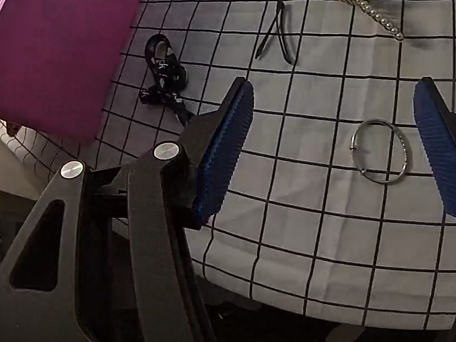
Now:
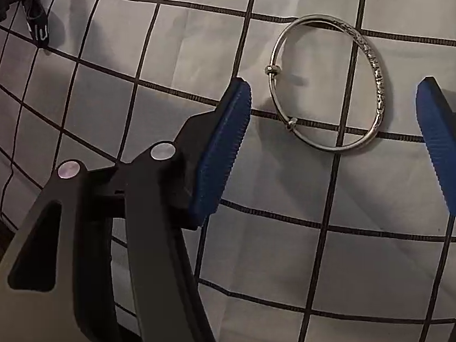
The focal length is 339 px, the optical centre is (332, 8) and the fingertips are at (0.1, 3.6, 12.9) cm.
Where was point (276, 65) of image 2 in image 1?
[354, 145]
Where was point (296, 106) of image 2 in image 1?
[365, 164]
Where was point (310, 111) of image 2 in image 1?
[372, 165]
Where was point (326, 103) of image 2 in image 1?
[379, 161]
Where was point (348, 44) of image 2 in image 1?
[389, 132]
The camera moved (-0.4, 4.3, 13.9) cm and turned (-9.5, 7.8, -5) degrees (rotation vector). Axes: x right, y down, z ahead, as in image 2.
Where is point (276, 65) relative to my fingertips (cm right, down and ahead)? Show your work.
Same point in image 1: (354, 145)
Lens distortion: small
Without the rotation = (354, 145) rotated by (9.5, -7.8, 5) degrees = (299, 83)
Parallax in x = 299 - 276 = 23 px
Pixels from centre = 299 - 332 = -33 px
Depth = (focal length · move right - pixels from centre · move ahead) / parallax = (339 · (-0.4) - (-33) · 13.9) / 23 = (-135.6 - (-458.7)) / 23 = 323.1 / 23 = 14.0 cm
Right of the camera = (x - centre x) · depth / focal length = (276 - 332) · 14.0 / 339 = -2.3 cm
Down from the camera = (y - centre y) · depth / focal length = (65 - 8) · 14.0 / 339 = 2.4 cm
From the fingertips = (right, down, depth) - fingertips = (-2.3, 2.4, 14.0) - (0.1, 3.6, 12.9) = (-2.4, -1.2, 1.1) cm
Between the fingers? maybe
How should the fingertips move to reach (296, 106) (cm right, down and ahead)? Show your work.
Same point in image 1: (365, 164)
Lens distortion: too large to triangulate
Estimated depth ≈ 12.7 cm
Right of the camera = (x - centre x) · depth / focal length = (296 - 332) · 12.7 / 339 = -1.3 cm
Down from the camera = (y - centre y) · depth / focal length = (106 - 8) · 12.7 / 339 = 3.7 cm
From the fingertips = (right, down, depth) - fingertips = (-1.3, 3.7, 12.7) - (0.1, 3.6, 12.9) = (-1.4, 0.1, -0.2) cm
Between the fingers? yes
